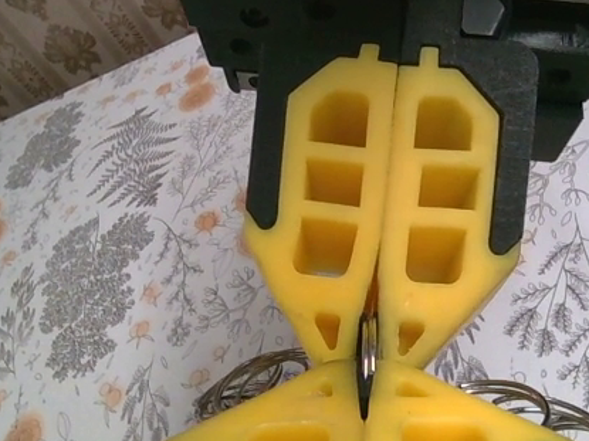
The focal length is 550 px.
Operator: whats closer to the camera point (497, 26) or point (60, 185)
Robot: point (497, 26)
Operator: whats closer to the camera point (186, 264) or point (241, 367)
Robot: point (241, 367)
Operator: whats closer to the camera point (342, 227) or point (203, 352)
Robot: point (342, 227)
Operator: For this image, determine the depth of point (314, 358). Give it in cm. Round it.
Robot: 10
Operator: Point (342, 227) and point (186, 264): distance? Give it in cm. Round it.
Robot: 33
